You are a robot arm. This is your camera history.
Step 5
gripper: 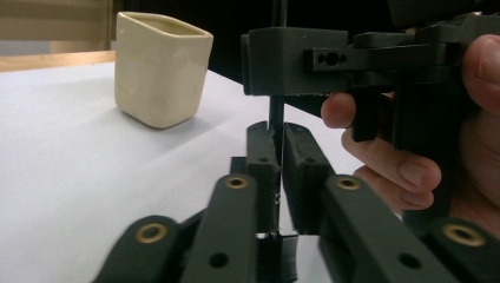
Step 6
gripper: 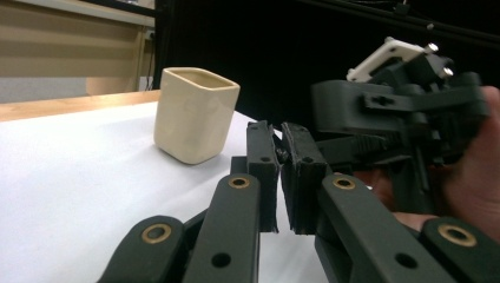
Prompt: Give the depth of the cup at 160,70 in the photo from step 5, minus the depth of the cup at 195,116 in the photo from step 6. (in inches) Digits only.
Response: -2.0

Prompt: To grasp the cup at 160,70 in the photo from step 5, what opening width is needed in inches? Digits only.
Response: 3.8

